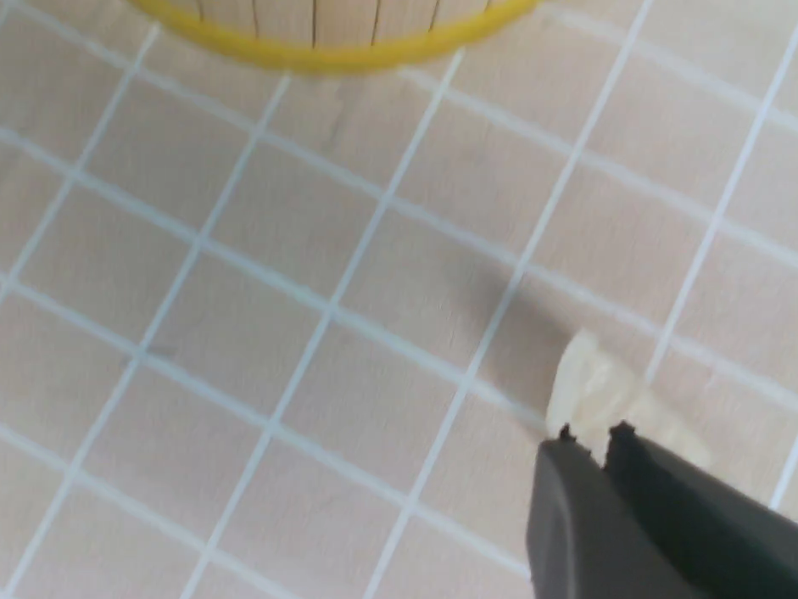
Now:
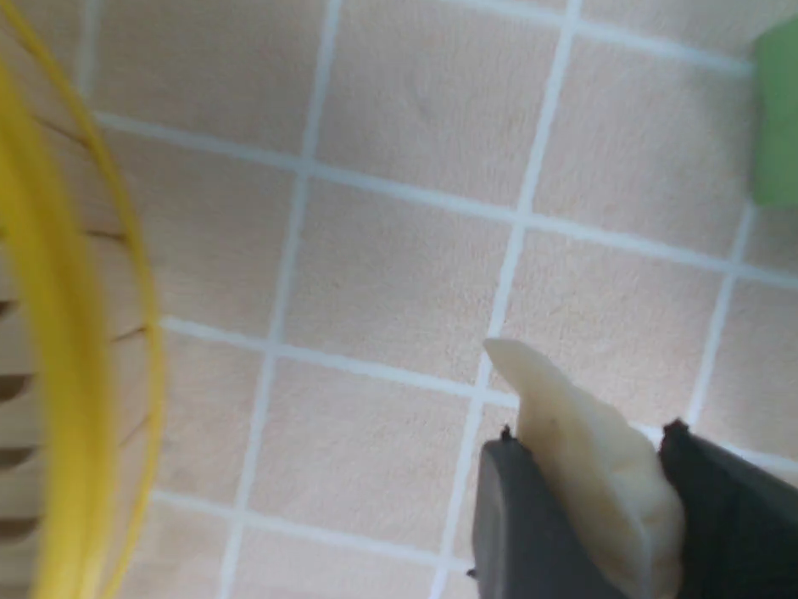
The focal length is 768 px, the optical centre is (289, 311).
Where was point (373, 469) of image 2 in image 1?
out of view
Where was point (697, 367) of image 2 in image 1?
out of view
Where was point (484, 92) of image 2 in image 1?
out of view
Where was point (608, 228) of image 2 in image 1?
out of view
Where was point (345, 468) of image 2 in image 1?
out of view
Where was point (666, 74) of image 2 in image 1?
out of view
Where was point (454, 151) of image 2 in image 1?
out of view
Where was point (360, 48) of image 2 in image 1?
out of view
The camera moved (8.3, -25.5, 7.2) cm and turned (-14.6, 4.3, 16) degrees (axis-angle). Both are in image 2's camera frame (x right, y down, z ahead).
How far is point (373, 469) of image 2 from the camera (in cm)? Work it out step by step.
Match in image 1: out of view, so can't triangulate
Estimated depth ≈ 17.1 cm
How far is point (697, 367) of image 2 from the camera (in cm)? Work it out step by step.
Match in image 1: out of view, so can't triangulate
Estimated depth ≈ 16.9 cm
